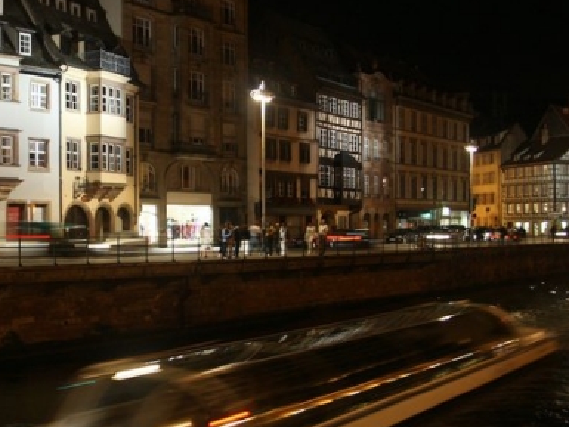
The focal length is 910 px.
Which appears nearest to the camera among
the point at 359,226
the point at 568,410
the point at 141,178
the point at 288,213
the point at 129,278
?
the point at 568,410

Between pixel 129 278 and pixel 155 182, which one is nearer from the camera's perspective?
pixel 129 278

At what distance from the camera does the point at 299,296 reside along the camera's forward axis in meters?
37.4

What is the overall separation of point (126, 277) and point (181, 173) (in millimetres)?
27029

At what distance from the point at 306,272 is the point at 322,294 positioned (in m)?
1.62

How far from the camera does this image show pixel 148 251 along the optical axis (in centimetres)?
3464

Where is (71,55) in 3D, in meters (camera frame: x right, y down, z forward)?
(-10.89, -8.10, 45.66)

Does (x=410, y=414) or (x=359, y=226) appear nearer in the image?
(x=410, y=414)

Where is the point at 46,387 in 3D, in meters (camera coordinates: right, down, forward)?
(-5.75, 4.22, 21.48)

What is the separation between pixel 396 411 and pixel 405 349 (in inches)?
71.0

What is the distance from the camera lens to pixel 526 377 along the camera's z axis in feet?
77.5

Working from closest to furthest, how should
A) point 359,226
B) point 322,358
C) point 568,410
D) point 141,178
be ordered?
point 322,358 < point 568,410 < point 141,178 < point 359,226

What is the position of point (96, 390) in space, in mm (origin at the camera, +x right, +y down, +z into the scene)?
(-2810, 2653, 13379)

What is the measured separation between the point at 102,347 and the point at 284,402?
14394 millimetres

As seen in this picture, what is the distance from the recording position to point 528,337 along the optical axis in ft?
79.2

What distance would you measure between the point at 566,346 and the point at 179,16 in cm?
3389

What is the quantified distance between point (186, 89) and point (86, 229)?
21.1 metres

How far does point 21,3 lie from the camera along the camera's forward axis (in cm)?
4564

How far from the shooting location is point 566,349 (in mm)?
28963

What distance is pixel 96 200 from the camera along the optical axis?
47.3 meters

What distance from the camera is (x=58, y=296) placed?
26970 mm

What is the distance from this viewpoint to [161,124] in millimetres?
53959

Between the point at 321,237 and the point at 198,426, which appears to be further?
the point at 321,237
